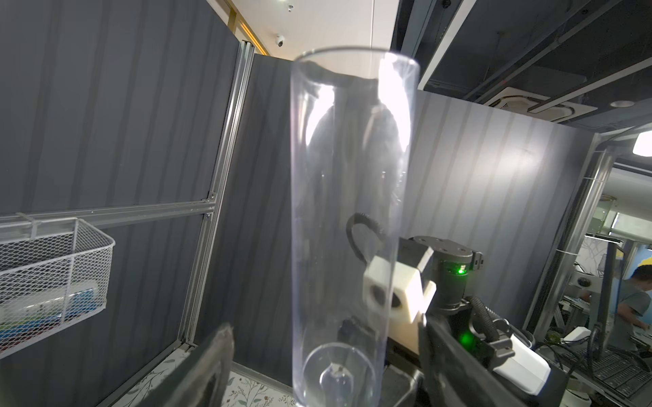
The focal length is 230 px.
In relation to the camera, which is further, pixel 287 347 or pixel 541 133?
pixel 287 347

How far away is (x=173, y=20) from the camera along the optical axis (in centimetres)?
47.6

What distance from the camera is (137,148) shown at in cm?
48.0

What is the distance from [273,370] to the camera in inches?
30.86

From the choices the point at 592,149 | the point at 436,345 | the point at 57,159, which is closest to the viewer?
the point at 436,345

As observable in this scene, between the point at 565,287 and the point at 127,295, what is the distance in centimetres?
112.4

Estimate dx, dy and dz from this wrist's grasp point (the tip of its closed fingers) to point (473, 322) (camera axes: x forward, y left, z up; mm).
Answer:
(165, -168, -75)

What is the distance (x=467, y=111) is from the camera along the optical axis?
63.1cm

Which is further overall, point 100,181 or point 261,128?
point 261,128

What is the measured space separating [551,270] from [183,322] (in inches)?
45.18

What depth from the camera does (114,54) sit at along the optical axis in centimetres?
39.4

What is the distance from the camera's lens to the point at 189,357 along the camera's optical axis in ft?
0.238

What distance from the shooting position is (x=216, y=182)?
2.455ft

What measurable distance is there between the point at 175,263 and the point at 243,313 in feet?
0.891

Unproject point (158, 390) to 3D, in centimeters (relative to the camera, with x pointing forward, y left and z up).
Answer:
(6.2, 4.5, -4.7)

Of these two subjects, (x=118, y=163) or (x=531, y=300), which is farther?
(x=531, y=300)

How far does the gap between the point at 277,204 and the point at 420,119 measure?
1.613 feet

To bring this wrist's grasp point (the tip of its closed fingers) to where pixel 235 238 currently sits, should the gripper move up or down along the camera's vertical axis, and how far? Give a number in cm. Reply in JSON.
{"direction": "down", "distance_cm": 6.1}

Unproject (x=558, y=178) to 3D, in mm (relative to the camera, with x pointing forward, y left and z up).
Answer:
(614, -625, 63)

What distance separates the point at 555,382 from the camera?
334mm

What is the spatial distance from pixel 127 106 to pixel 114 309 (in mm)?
434

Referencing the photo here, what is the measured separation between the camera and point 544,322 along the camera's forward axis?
2.032 ft

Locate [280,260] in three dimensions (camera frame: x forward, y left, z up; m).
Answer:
(0.752, 0.150, -0.174)

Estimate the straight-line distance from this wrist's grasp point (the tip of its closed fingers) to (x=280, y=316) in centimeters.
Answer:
75.3

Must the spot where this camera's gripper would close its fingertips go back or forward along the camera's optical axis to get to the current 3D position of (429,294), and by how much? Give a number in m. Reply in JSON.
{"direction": "forward", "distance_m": 0.070}

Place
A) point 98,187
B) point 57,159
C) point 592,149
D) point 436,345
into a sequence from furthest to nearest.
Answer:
point 592,149
point 98,187
point 57,159
point 436,345

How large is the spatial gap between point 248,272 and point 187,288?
0.215 m
